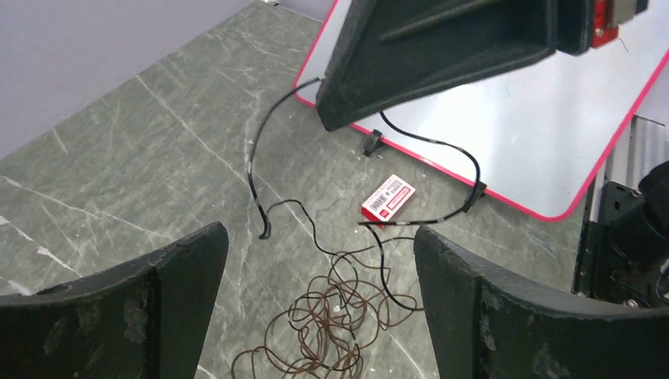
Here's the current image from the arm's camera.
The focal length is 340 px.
Prompt: The surface at column 497, row 292 from the surface at column 357, row 157, distance (m)?
Response: 0.418 m

Prompt: The surface at column 106, row 59 is how far from the surface at column 125, row 69 (m)?
Response: 0.036 m

Prompt: Compare the depth of the surface at column 192, row 47 and the surface at column 319, row 296. Which is farther?
Response: The surface at column 192, row 47

Prompt: Out of the surface at column 125, row 69 and the surface at column 497, row 292, which is closer in?
Response: The surface at column 497, row 292

Prompt: Seen from the camera, which is farther off, the surface at column 477, row 36 or the surface at column 106, row 59?
Response: The surface at column 106, row 59

Prompt: Range to the surface at column 357, row 157 (m)?
Response: 0.490 m

Prompt: what's the real distance the surface at column 477, row 36 to the surface at column 192, row 47
Report lengths in m.
Response: 0.630 m

